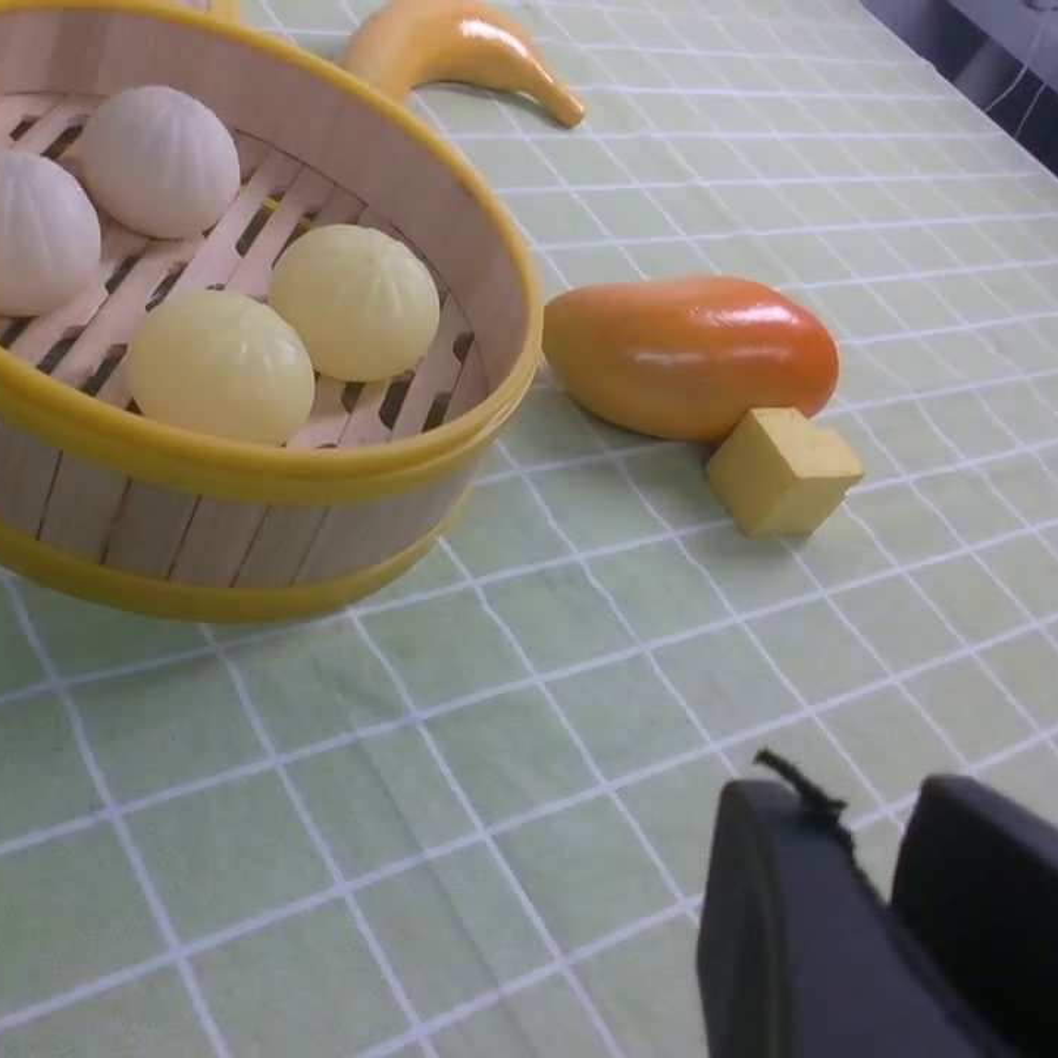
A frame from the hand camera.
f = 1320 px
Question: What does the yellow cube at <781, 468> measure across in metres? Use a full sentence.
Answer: The real width of the yellow cube at <781, 468> is roughly 0.049 meters.

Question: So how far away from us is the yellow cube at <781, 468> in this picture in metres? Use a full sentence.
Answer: The distance between the camera and the yellow cube at <781, 468> comes out to 0.487 meters.

